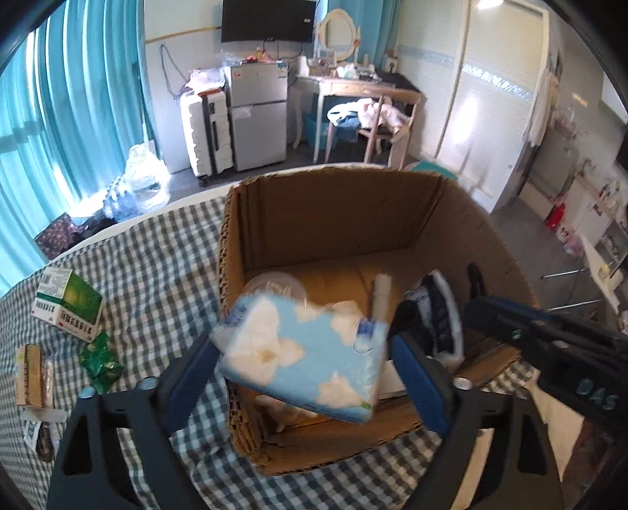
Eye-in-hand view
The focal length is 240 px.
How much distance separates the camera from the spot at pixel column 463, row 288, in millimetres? 263
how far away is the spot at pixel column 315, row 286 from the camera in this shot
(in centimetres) 32.0
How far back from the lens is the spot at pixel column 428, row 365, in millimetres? 80
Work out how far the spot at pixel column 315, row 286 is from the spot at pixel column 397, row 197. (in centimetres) 15.8
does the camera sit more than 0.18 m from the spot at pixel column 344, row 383 No.
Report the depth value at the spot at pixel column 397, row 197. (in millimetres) 274
